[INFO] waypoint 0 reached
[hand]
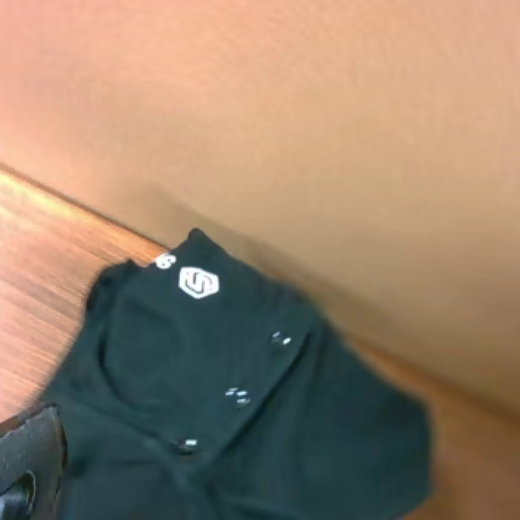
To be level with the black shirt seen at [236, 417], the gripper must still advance 6 in.
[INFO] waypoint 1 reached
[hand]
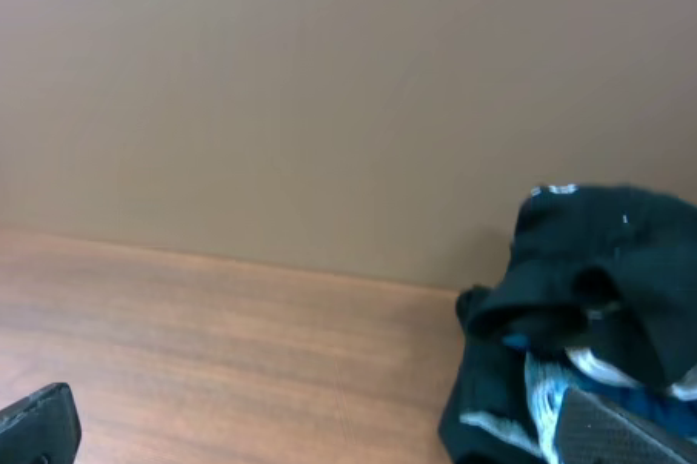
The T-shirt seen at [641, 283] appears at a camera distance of 12 in.
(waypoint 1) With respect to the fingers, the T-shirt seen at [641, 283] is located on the right.
